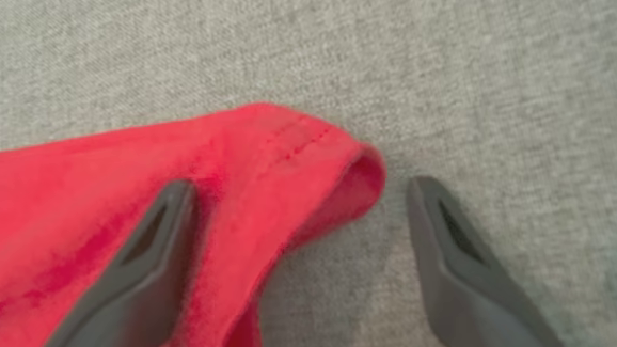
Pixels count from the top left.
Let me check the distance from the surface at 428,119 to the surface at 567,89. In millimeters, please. Approximately 23 mm.
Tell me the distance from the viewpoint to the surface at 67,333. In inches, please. Approximately 2.8 in.
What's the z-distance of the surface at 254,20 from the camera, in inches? Approximately 4.6 in.
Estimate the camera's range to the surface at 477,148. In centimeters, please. Approximately 9.4 cm.
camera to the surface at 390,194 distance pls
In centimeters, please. Approximately 10.0 cm.
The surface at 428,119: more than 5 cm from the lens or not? Yes.
